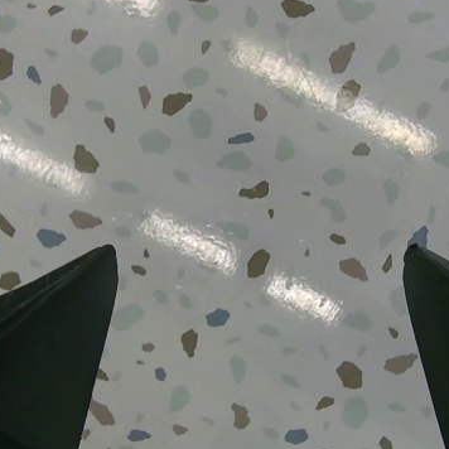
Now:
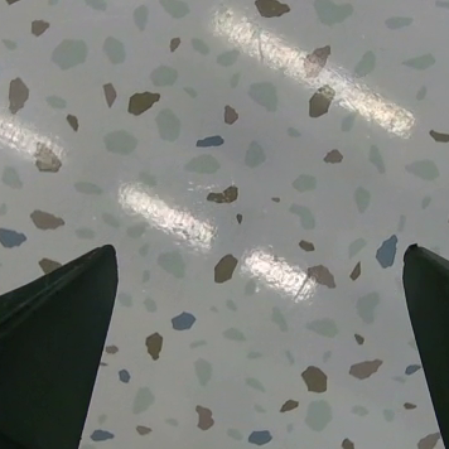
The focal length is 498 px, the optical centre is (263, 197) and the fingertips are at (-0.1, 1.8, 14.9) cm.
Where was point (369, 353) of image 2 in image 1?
[404, 347]
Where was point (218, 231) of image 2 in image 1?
[250, 226]
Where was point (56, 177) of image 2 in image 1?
[94, 177]
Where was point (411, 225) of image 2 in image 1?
[441, 215]
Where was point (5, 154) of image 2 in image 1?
[46, 157]
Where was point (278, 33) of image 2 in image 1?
[304, 32]
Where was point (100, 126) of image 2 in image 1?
[135, 127]
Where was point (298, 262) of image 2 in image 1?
[329, 256]
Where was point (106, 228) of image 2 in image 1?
[142, 227]
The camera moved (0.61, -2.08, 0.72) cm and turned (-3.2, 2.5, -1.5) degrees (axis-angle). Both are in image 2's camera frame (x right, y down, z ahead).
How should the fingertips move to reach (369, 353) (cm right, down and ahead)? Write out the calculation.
In image 1: (404, 347)
Lens distortion: small
With the camera's turn undone = (404, 347) rotated by (3.2, -2.5, 1.5) degrees = (375, 319)
Disparity in y = 319 - 353 = -34 px
Pixels from centre = 319 - 197 = 122 px
Depth = (focal length · move down - pixels from centre · move ahead) / disparity = (498 · (-2.08) - 122 · 0.72) / (-34) = (-1035.84 - 87.84) / (-34) = -1123.68 / (-34) = 33.0 cm
Right of the camera = (x - centre x) · depth / focal length = (369 - 263) · 33.0 / 498 = 7.0 cm
Down from the camera = (y - centre y) · depth / focal length = (353 - 197) · 33.0 / 498 = 10.3 cm
Offset = (right, down, depth) - fingertips = (7.0, 10.3, 33.0) - (-0.1, 1.8, 14.9) = (7.1, 8.5, 18.1) cm
Between the fingers? no
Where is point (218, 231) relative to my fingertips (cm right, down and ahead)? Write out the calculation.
In image 1: (250, 226)
Lens distortion: small
With the camera's turn undone = (250, 226) rotated by (3.2, -2.5, 1.5) degrees = (228, 198)
Disparity in y = 198 - 231 = -33 px
Pixels from centre = 198 - 197 = 1 px
Depth = (focal length · move down - pixels from centre · move ahead) / disparity = (498 · (-2.08) - 1 · 0.72) / (-33) = (-1035.84 - 0.72) / (-33) = -1036.56 / (-33) = 31.4 cm
Right of the camera = (x - centre x) · depth / focal length = (218 - 263) · 31.4 / 498 = -2.8 cm
Down from the camera = (y - centre y) · depth / focal length = (231 - 197) · 31.4 / 498 = 2.1 cm
Offset = (right, down, depth) - fingertips = (-2.8, 2.1, 31.4) - (-0.1, 1.8, 14.9) = (-2.7, 0.3, 16.5) cm
Between the fingers? no
